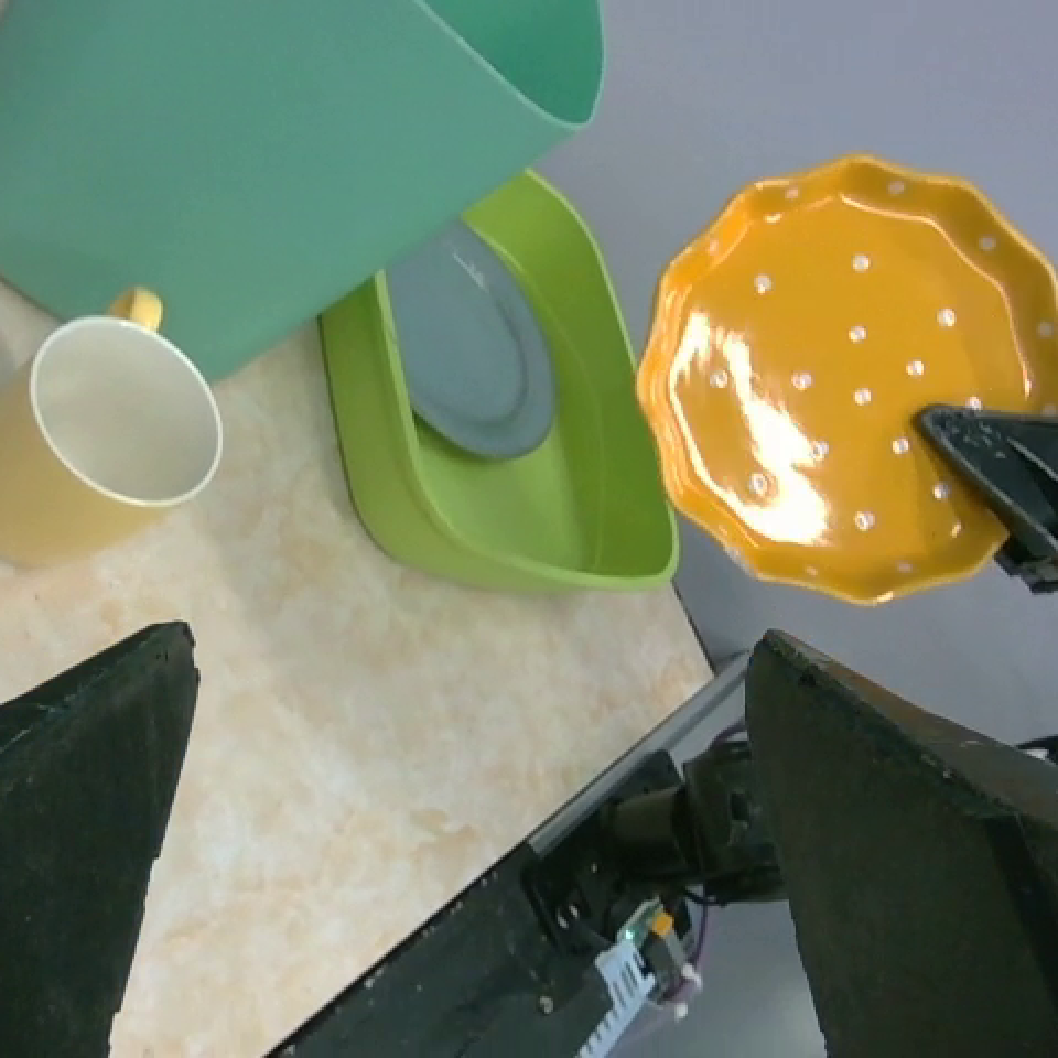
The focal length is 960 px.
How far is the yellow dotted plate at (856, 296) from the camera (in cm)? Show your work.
Actual size ~ 18.6 cm
Edge pixels: (807, 585), (912, 173)
Size in the image = sqrt((912 - 807)**2 + (585 - 173)**2) = 425 px
Distance = focal length * actual size / size in the image = 960 * 18.6 / 425 = 42.0 cm
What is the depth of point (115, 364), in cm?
39.4
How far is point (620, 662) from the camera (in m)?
0.737
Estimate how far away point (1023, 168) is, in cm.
69.6
